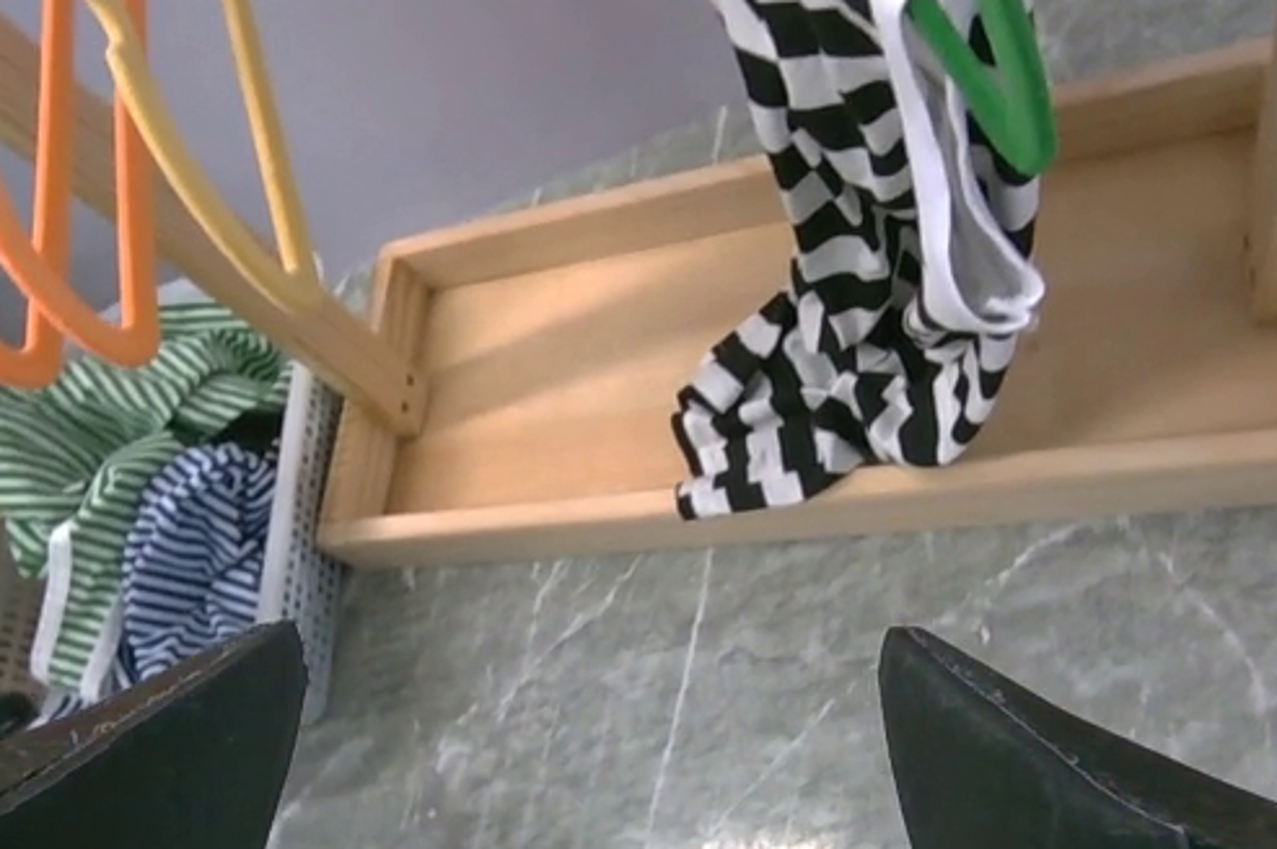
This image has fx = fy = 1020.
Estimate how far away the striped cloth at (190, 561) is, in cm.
57.3
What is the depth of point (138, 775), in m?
0.10
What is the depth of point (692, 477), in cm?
60.6
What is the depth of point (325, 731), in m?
0.66
